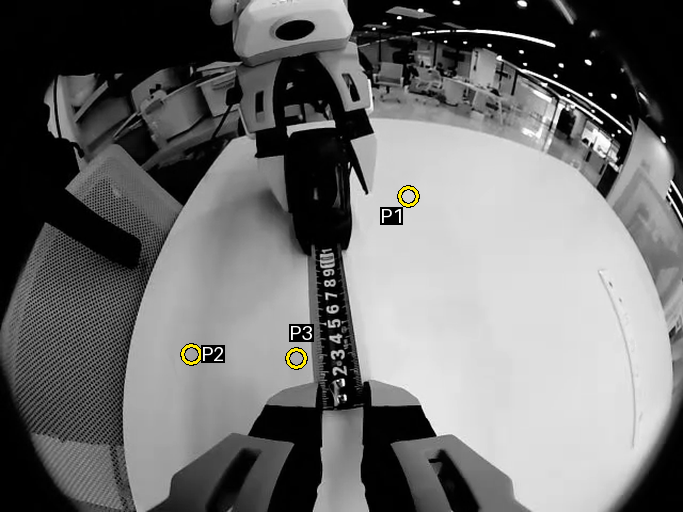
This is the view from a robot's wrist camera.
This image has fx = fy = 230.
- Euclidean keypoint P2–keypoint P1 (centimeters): 25.4
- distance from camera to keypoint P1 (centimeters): 23.0
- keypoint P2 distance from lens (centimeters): 13.5
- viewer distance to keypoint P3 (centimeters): 13.8
